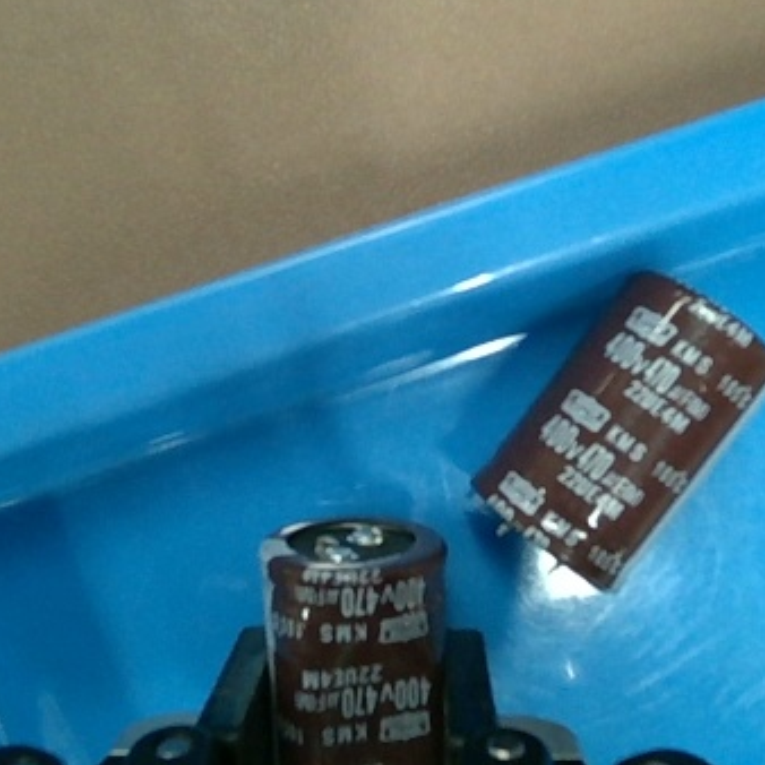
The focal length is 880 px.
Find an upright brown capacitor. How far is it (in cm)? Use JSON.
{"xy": [351, 698], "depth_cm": 12.8}
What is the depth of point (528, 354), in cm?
15.8
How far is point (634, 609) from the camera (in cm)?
16.6
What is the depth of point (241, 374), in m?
0.126
